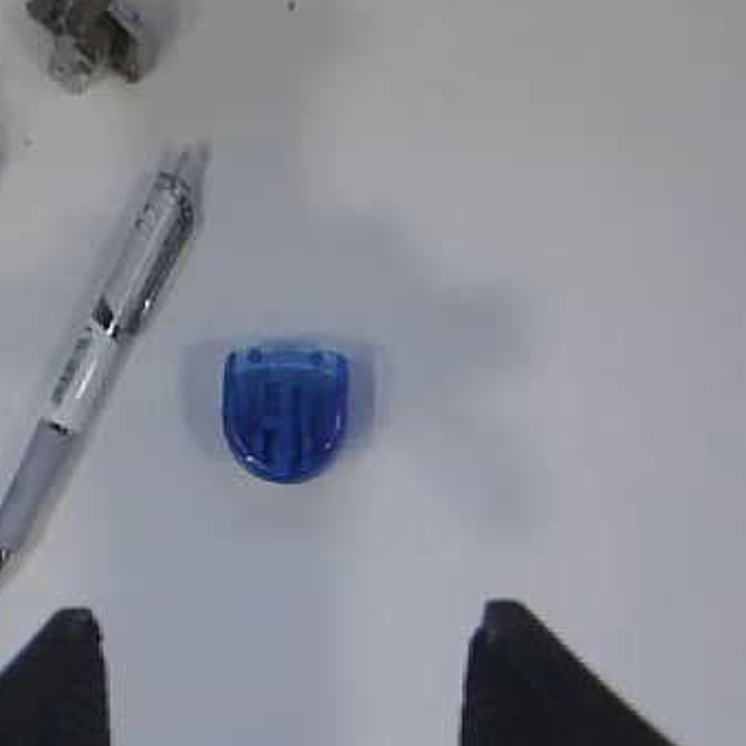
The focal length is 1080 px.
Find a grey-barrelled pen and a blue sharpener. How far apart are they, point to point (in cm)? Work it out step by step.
Grey-barrelled pen: at (163, 225), depth ≈ 33.0 cm
Blue sharpener: at (287, 390), depth ≈ 31.3 cm
Difference across the image ≈ 6.3 cm
Depth difference = 33.0 − 31.3 = 1.7 cm
Distance = √(difference across the image² + depth difference²) = √(6.3² + 1.7²) = 6.5 cm
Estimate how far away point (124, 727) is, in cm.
32.1
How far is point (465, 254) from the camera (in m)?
0.328
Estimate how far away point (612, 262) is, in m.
0.323
